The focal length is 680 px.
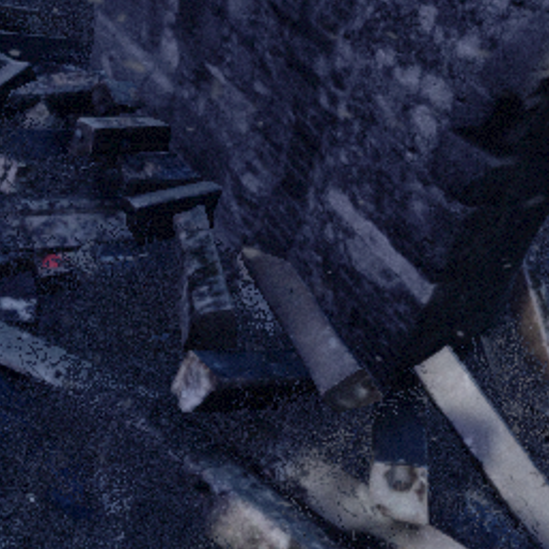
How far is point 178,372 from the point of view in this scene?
114 inches

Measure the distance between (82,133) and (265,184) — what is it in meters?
1.14

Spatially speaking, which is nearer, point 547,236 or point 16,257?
point 16,257

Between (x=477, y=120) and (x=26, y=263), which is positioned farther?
(x=26, y=263)

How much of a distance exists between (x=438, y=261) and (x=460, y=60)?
794 mm

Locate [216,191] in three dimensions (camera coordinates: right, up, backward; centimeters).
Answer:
(-31, 49, -396)

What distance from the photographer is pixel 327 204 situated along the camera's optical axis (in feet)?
10.5

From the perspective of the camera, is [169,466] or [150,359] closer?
[169,466]

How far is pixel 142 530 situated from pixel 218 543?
0.95 ft

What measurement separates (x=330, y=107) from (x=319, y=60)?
8.6 inches

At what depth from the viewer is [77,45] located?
5.18 metres

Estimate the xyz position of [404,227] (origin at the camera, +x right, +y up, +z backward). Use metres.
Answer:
(0.55, 0.20, -2.80)

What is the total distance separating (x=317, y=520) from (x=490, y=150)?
159 cm

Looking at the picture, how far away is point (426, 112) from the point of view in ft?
8.20

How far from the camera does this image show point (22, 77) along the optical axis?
4.36 m

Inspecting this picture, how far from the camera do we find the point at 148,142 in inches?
165

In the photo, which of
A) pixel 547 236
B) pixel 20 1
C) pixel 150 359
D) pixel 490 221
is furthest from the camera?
pixel 20 1

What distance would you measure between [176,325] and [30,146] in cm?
155

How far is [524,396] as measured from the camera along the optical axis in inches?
139

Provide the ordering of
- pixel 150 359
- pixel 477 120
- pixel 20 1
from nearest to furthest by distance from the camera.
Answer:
pixel 477 120 < pixel 150 359 < pixel 20 1

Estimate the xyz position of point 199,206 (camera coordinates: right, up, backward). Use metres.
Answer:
(-0.41, 0.40, -3.93)

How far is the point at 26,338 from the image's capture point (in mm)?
3288

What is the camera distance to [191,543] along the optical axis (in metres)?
2.64
